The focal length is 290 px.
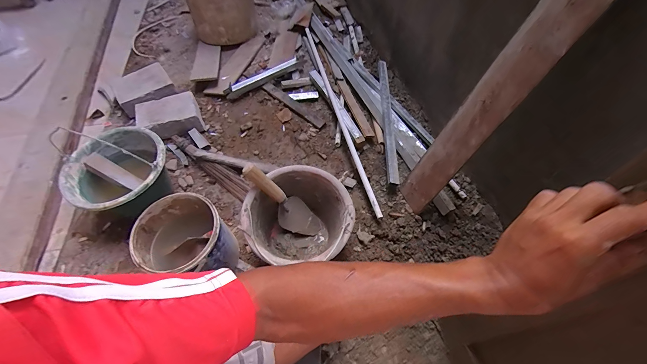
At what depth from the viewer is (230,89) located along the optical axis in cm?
102.8

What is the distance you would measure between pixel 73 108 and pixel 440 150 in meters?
1.172

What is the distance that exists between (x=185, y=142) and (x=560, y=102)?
1.002 m

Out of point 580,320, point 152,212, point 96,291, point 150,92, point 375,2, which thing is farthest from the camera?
point 375,2

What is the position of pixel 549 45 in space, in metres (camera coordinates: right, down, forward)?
(0.374, -0.226, 0.477)

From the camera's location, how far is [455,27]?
0.761 m

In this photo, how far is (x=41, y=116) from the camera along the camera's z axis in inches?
37.53

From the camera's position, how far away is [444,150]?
0.675 meters

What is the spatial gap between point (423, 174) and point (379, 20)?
30.81 inches

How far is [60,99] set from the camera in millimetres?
991

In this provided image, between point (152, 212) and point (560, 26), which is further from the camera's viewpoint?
point (152, 212)

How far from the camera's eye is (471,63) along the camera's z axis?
772mm

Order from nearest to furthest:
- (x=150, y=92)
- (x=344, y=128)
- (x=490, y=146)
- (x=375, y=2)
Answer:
(x=490, y=146) → (x=344, y=128) → (x=150, y=92) → (x=375, y=2)

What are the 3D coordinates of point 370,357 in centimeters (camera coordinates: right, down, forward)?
(10.3, 38.5, 63.3)

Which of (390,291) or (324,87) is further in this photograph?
(324,87)

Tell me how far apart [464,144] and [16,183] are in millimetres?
1224

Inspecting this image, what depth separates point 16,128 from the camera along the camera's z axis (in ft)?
3.150

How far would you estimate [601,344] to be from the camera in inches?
12.55

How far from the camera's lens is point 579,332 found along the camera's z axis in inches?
13.37

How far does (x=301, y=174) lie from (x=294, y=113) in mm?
378

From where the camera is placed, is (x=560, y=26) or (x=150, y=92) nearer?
(x=560, y=26)

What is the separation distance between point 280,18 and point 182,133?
2.354 feet

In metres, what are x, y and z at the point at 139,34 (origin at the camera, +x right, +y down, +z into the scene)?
(-0.825, -0.664, 1.295)
